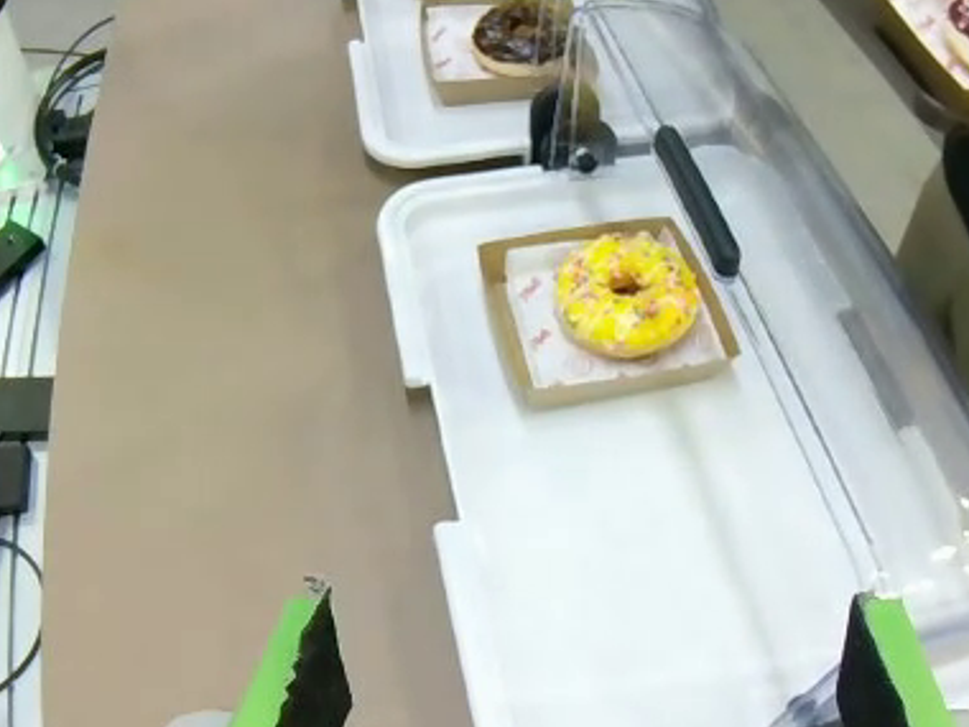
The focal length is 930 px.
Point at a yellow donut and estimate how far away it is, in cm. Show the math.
Position in the image: (626, 292)
Opposite edges: (557, 295), (699, 295)
Apparent span = 699 - 557 = 142 px
Real span ≈ 9.3 cm
Depth = focal length × real span / apparent span = 930 × 9.3 / 142 = 60.9 cm
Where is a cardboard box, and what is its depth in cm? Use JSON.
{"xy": [641, 376], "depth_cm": 57.2}
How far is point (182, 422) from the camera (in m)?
0.56
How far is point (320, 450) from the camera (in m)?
0.56
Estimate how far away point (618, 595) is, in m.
0.50
